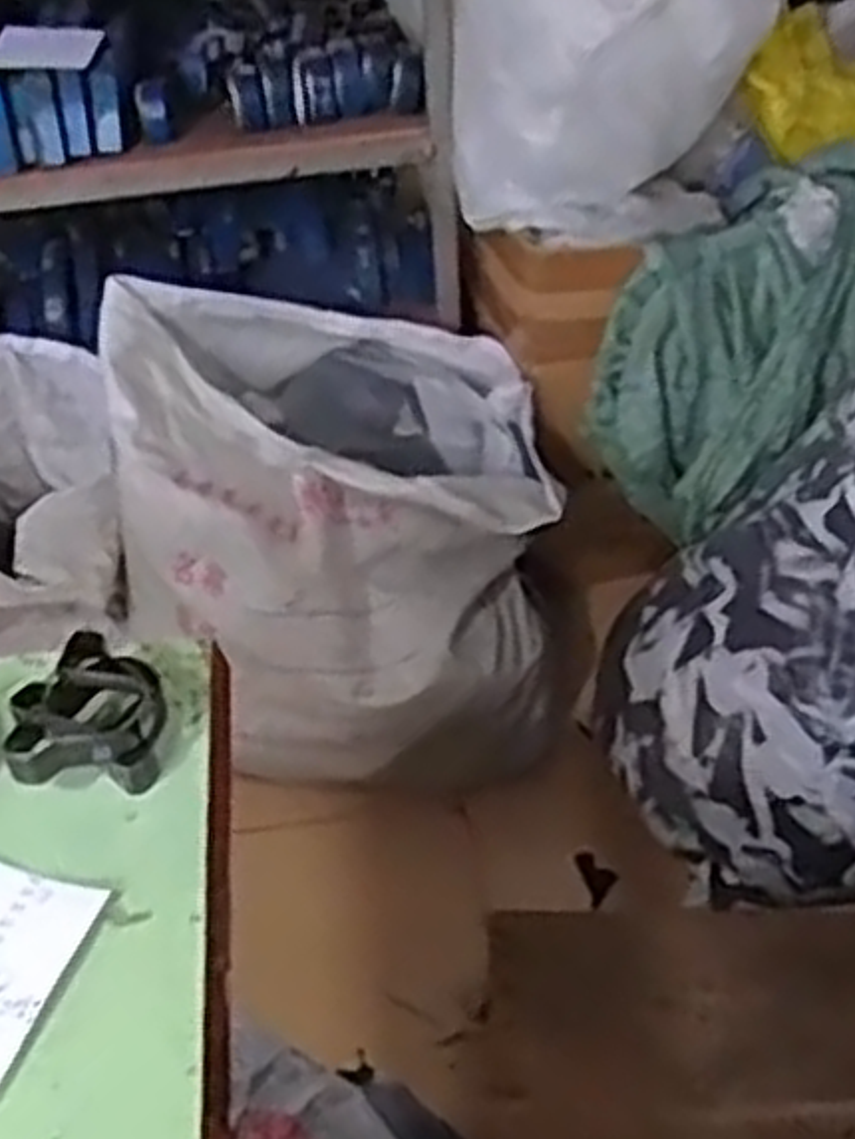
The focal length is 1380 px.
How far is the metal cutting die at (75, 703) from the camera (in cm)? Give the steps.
Endpoints: (10, 711), (168, 711)
Real span ≈ 11.6 cm
Apparent span = 168 − 10 = 158 px
Depth = focal length × real span ÷ apparent span = 1380 × 11.6 ÷ 158 = 101.3 cm
